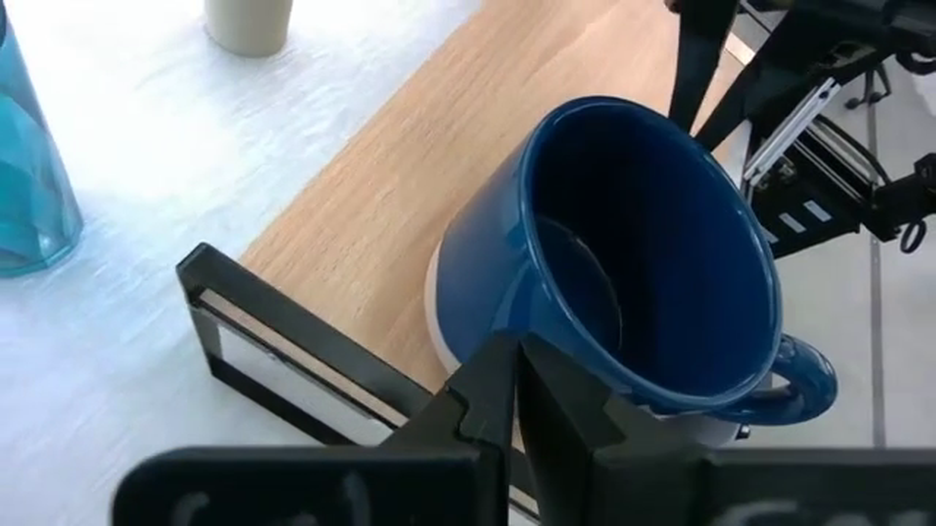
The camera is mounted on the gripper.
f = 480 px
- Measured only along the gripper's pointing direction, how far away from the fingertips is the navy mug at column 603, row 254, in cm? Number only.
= 11.2
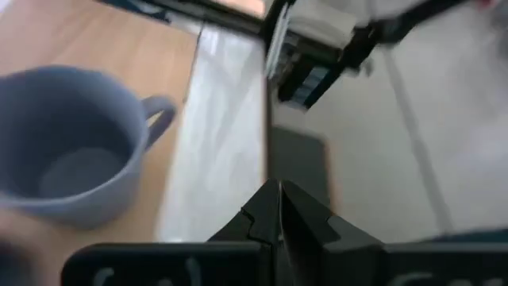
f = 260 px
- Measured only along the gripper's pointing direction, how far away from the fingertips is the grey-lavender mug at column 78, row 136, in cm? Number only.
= 10.5
